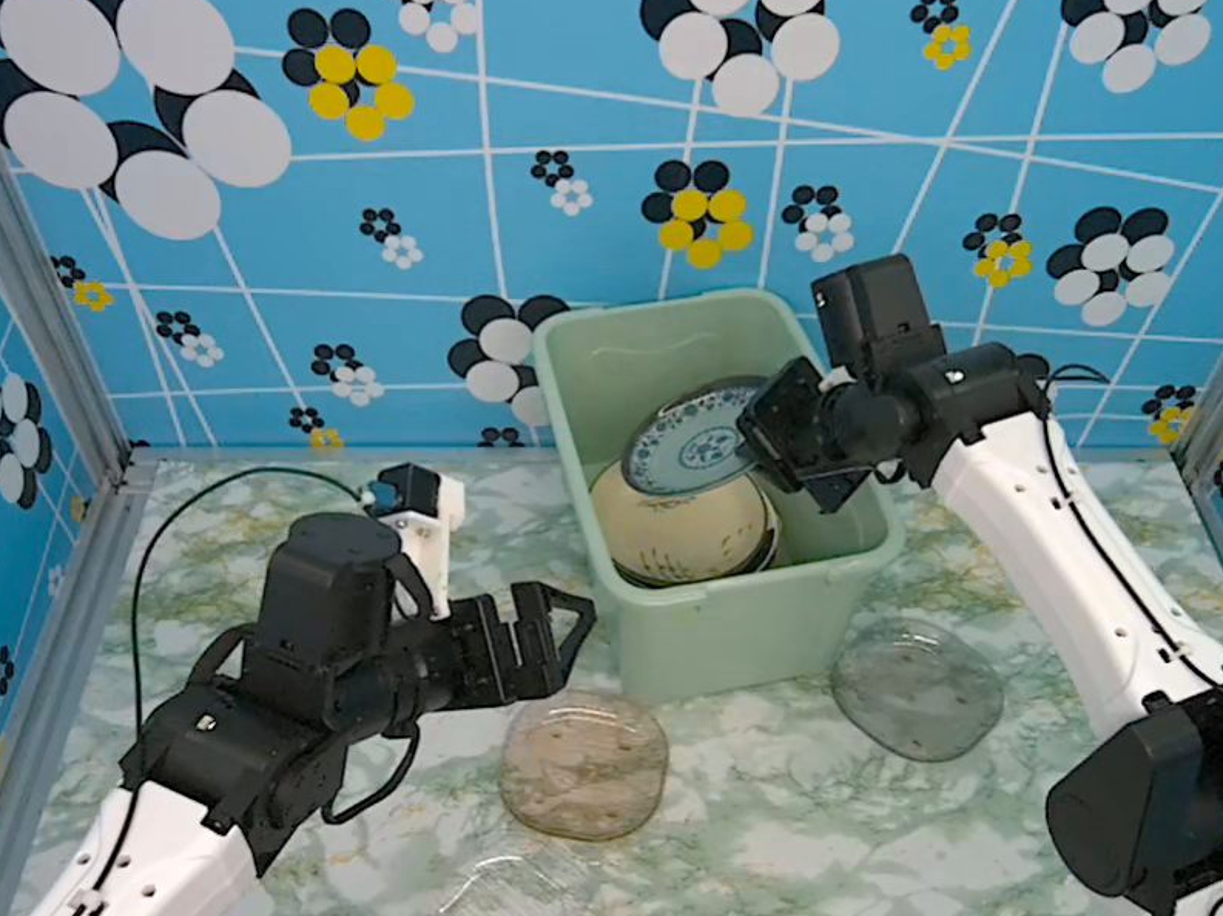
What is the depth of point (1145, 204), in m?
1.04
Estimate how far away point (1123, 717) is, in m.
0.56
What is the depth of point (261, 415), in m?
1.23
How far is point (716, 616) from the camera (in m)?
0.89
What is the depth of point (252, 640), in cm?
55.9
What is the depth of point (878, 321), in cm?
69.8
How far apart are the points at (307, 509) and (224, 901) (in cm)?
71.8
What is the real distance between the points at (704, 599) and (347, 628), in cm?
37.8
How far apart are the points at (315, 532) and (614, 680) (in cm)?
50.7
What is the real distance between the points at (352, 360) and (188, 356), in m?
0.17
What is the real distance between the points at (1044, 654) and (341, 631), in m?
0.75
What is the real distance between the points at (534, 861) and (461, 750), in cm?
12.6
